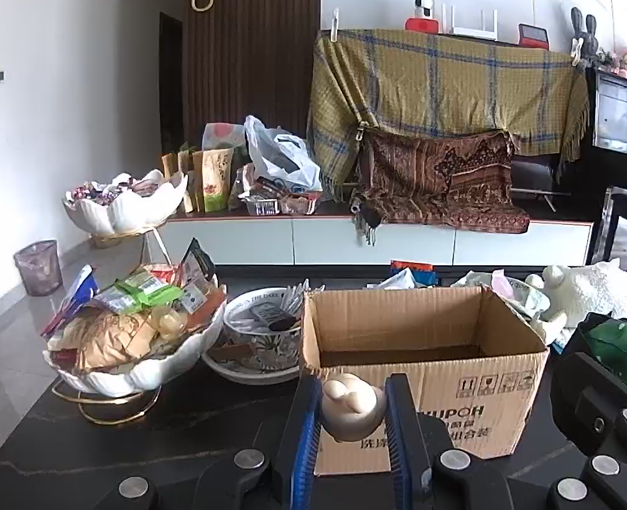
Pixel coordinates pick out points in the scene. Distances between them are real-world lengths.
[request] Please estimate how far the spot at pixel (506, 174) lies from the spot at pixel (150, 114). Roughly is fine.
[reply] 3.3 m
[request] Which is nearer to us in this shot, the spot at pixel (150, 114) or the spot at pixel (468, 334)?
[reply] The spot at pixel (468, 334)
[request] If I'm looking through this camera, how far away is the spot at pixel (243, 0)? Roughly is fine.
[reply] 1.5 m
